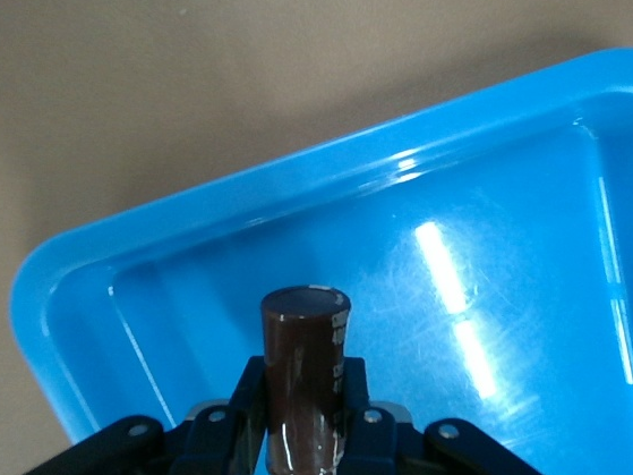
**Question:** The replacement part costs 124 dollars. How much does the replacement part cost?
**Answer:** 124 dollars

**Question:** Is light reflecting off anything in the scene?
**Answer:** Yes, there are bright reflections on the shiny plastic.

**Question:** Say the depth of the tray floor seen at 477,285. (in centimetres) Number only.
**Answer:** 18.7

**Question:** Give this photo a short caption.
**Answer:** Gripper holding an object over a tray

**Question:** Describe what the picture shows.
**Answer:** A black gripper holds a dark brown, shiny cylinder with pale markings above a bright blue plastic tray on a tan surface.

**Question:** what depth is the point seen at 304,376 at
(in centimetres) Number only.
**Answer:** 13.6

